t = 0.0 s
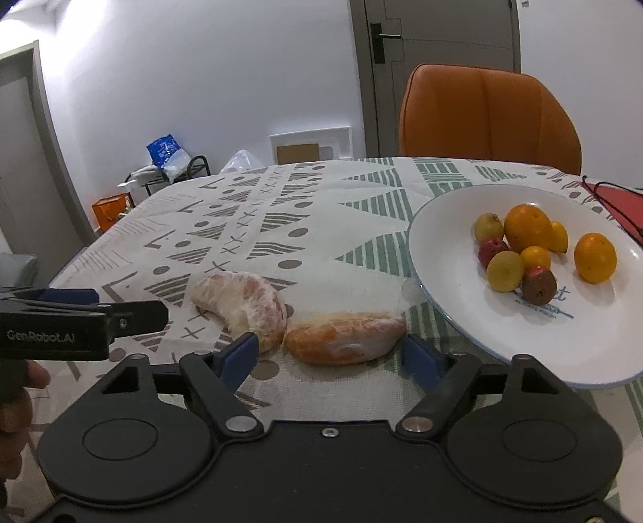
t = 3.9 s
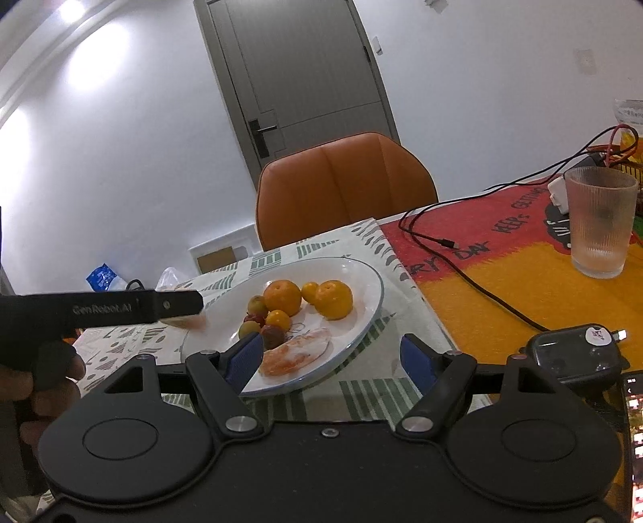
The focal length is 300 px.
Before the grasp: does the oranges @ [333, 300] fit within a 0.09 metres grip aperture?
Yes

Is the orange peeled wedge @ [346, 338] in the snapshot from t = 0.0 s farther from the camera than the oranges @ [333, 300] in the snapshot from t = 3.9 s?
No

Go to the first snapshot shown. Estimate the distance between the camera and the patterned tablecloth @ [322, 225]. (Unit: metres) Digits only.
0.275

